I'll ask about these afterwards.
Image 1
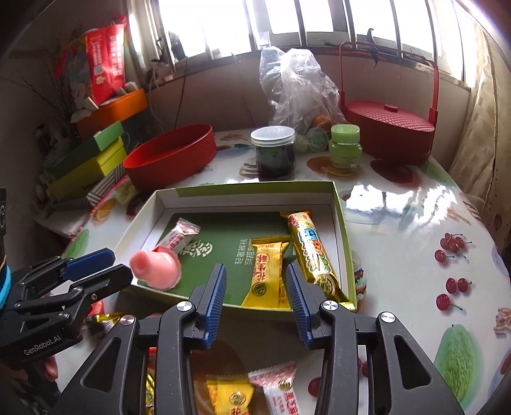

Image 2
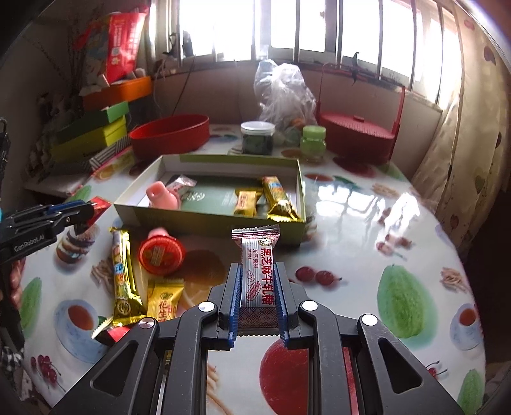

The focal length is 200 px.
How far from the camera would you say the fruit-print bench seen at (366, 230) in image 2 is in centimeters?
23.5
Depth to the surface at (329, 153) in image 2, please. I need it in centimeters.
42.5
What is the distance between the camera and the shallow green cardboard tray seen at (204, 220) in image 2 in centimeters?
20.9
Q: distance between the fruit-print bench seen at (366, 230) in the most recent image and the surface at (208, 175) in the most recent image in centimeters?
26.7
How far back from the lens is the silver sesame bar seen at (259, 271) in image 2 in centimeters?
11.3
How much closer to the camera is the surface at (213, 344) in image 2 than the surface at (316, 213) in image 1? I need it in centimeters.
16.0
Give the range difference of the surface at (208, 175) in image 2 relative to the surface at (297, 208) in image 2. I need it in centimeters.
6.9
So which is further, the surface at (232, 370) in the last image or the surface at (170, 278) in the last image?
surface at (170, 278) in the last image
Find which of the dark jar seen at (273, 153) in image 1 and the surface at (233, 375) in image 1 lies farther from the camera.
dark jar seen at (273, 153) in image 1
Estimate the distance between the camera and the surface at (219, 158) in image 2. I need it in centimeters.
31.9
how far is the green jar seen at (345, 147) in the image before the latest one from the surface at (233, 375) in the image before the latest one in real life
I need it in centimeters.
32.0
